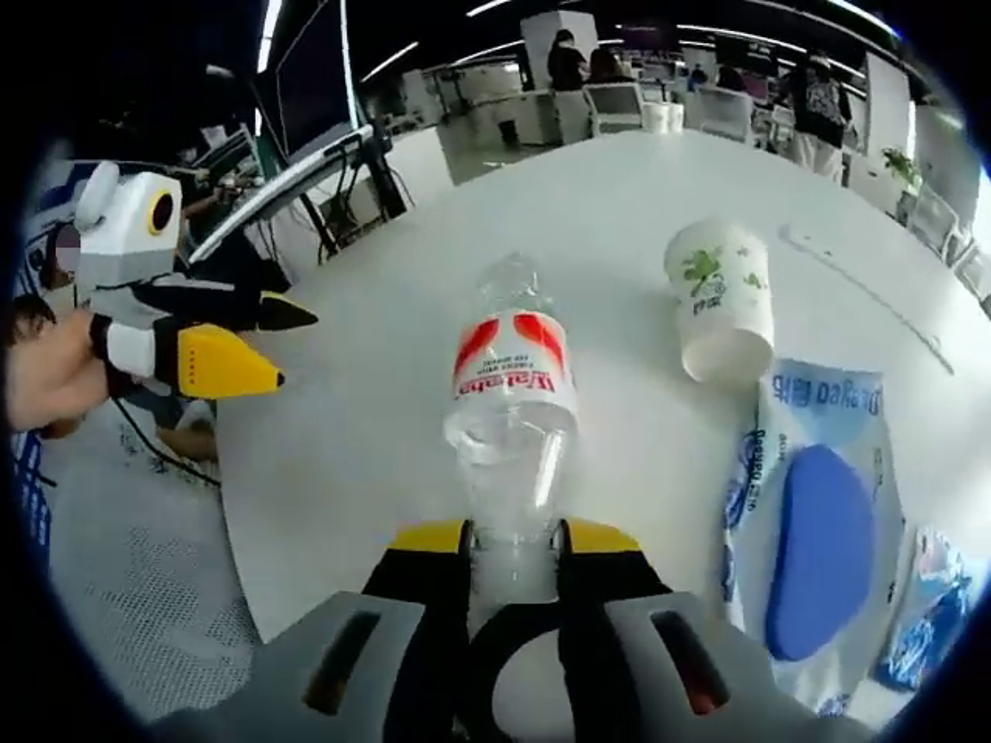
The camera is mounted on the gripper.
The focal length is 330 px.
For the blue-and-white soft plastic wipes packet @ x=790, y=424, the stationary target, which direction must the plastic bottle be moved horizontally in the image?
Answer: right
Does the red-and-white label span more than 10 cm in width? (yes/no)
Answer: no
What should the robot do to move the red-and-white label @ x=511, y=355 to where the blue-and-white soft plastic wipes packet @ x=790, y=424 is? Give the distances along the camera's left/right, up/down and forward/back. In centimeters, please. Roughly is fine.
Answer: right by 15 cm, then down by 3 cm, then back by 0 cm
